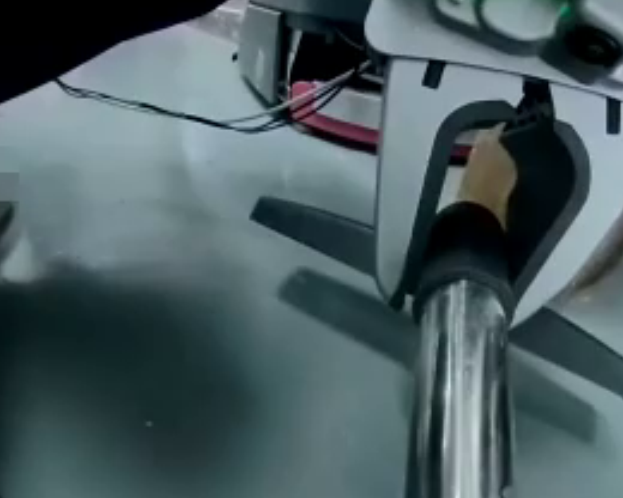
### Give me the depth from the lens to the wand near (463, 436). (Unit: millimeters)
86 millimeters

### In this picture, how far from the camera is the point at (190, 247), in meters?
0.342 meters

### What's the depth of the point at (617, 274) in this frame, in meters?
0.340 meters

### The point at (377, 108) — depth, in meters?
0.469 meters

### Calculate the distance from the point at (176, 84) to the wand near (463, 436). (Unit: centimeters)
83.4 centimeters

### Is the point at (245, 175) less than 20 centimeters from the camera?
no

